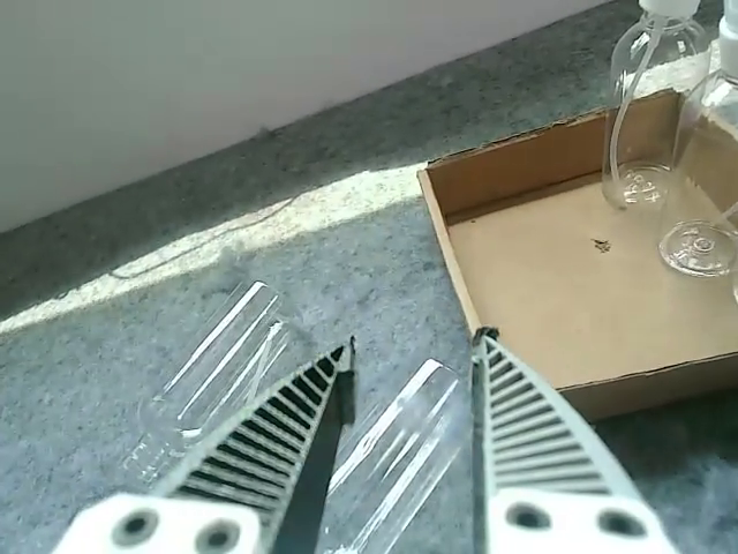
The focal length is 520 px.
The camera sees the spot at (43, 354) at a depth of thirty-five centimetres.
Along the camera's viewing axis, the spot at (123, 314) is thirty-five centimetres out.
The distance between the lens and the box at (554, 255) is twenty-eight centimetres.
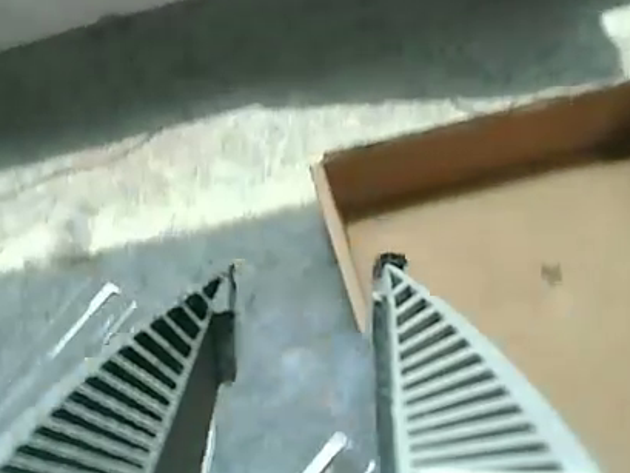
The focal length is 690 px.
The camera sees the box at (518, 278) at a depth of thirty centimetres.
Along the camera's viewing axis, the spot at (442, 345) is eleven centimetres out.
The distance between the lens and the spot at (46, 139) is thirty-seven centimetres.
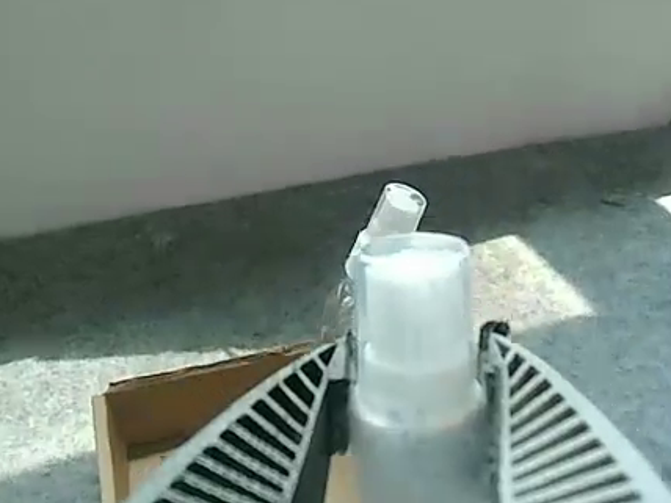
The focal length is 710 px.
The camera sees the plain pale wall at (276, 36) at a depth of forty-four centimetres.
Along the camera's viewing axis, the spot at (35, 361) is thirty-nine centimetres out.
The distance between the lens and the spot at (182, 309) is forty-two centimetres.
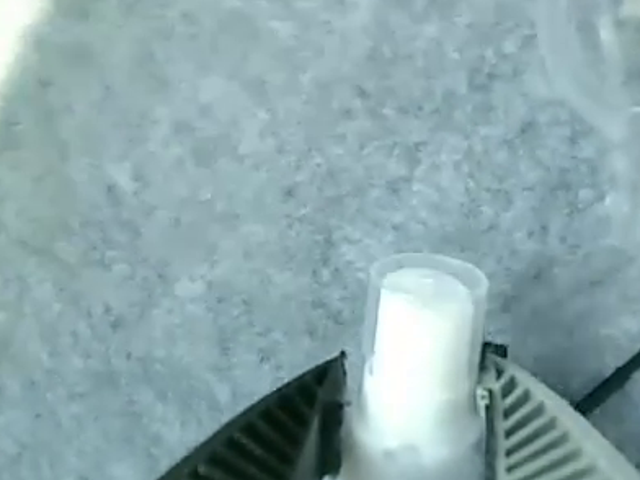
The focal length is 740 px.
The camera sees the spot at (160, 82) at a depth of fifteen centimetres.
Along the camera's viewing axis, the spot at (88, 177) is seventeen centimetres out.
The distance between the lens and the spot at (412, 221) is fourteen centimetres.
